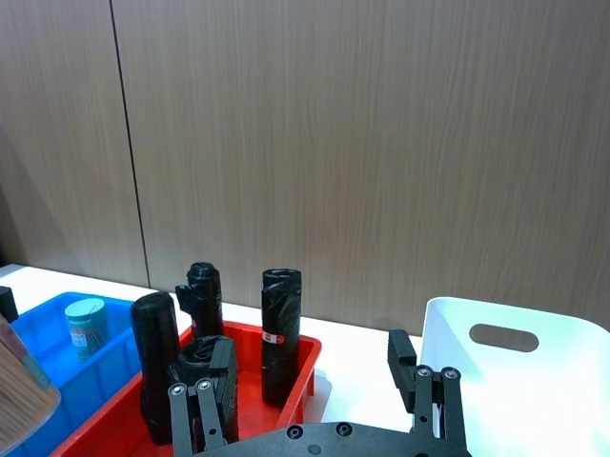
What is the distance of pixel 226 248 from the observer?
66.4 centimetres

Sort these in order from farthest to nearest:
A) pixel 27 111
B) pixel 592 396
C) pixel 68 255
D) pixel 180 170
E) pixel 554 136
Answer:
1. pixel 68 255
2. pixel 27 111
3. pixel 180 170
4. pixel 554 136
5. pixel 592 396

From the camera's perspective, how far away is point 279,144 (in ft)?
1.89

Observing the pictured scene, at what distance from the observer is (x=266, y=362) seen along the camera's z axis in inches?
17.27

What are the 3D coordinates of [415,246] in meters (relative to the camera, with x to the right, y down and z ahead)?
(0.167, 0.026, 0.560)

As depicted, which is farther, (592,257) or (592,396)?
(592,257)

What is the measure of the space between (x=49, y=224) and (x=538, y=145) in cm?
88.9

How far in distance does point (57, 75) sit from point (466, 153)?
2.276 feet

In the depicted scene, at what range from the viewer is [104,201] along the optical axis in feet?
2.35

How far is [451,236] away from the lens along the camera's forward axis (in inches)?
21.22

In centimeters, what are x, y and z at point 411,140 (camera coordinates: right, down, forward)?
(14.9, -12.2, 51.6)

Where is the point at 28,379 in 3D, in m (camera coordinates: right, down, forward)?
(-0.132, 0.072, 0.178)

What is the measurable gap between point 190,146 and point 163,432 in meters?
0.43

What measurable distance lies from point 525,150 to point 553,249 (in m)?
0.14

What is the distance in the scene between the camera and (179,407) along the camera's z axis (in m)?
0.13

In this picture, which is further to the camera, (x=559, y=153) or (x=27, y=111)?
(x=27, y=111)

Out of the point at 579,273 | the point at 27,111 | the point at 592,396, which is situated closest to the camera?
the point at 592,396

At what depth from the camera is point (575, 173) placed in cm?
46.7

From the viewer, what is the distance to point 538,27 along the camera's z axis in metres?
0.43

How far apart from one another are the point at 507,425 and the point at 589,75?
0.42 m

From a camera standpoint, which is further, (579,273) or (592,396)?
(579,273)

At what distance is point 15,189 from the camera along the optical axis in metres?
0.77

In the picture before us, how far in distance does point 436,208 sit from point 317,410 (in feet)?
1.03
